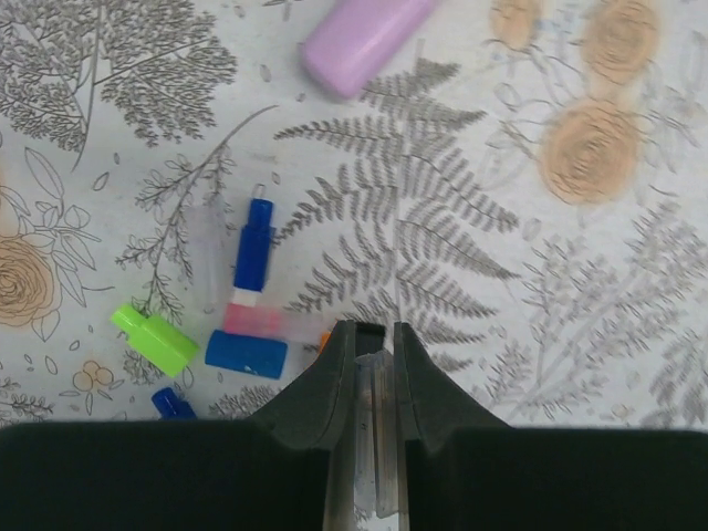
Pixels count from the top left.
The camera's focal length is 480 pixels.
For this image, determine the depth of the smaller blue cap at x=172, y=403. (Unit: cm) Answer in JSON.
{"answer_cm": 20}

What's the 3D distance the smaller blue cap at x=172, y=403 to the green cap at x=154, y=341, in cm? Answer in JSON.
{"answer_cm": 3}

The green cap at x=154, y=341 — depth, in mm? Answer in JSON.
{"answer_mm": 188}

